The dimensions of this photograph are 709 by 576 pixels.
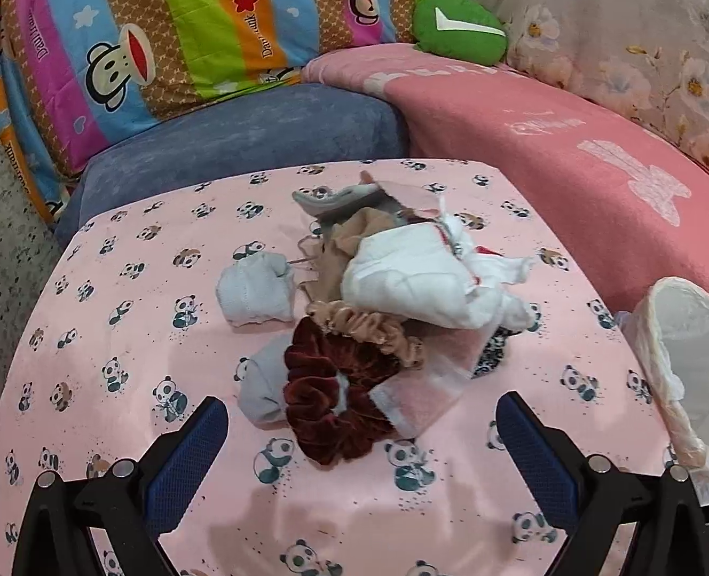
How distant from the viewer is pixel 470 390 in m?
0.210

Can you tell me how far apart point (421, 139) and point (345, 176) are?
344 mm

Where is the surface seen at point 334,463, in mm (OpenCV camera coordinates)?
(-13, 107, 181)

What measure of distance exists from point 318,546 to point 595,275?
1.624 feet

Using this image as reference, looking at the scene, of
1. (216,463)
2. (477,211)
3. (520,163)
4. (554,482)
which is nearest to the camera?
(554,482)

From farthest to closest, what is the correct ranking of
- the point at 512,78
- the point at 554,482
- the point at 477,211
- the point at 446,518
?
the point at 512,78 → the point at 477,211 → the point at 446,518 → the point at 554,482

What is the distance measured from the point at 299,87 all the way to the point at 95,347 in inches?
33.70

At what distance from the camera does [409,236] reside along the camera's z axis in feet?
0.635

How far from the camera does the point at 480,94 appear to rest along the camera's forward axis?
0.574 m

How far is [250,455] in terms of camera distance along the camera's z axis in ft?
0.603

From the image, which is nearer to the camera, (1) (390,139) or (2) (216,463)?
(2) (216,463)

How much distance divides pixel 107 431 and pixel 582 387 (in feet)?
1.233

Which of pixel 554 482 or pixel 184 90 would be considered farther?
pixel 184 90

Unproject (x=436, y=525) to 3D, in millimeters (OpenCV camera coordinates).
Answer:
(48, 138, 151)

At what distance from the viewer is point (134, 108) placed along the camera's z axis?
0.605 metres

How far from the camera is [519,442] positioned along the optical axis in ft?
0.288

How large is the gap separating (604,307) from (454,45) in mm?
1083

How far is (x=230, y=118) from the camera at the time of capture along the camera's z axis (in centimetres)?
66.9

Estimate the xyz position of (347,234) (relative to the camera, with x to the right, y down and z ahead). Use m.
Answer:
(-0.005, -0.035, 0.217)

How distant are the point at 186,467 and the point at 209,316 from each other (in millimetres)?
199

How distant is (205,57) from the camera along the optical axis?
0.633 meters

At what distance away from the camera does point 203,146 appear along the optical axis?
0.534 meters

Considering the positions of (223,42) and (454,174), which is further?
(223,42)
